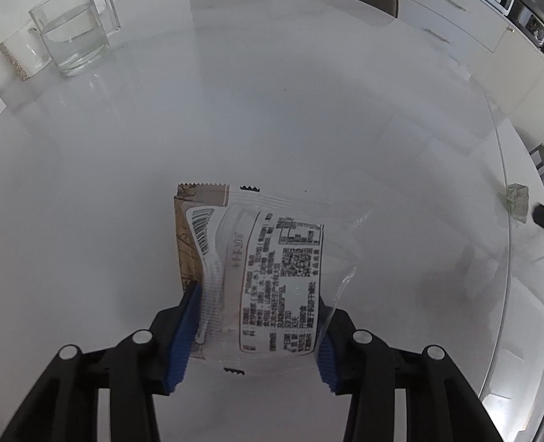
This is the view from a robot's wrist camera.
Q1. From where the camera sits, does the spot at (x=300, y=263) lie nearer than the spot at (x=227, y=402)?
A1. Yes

Q2. which is deeper the spot at (x=437, y=227) or the spot at (x=274, y=403)
A2. The spot at (x=437, y=227)

Q3. Could you check which is nearer to the camera, the spot at (x=276, y=435) or the spot at (x=261, y=51)?
A3. The spot at (x=276, y=435)

Q4. Camera-to-spot at (x=400, y=229) range? I need it in cm. No need to be exact. Say it as you would aloud.
A4. Seventeen centimetres

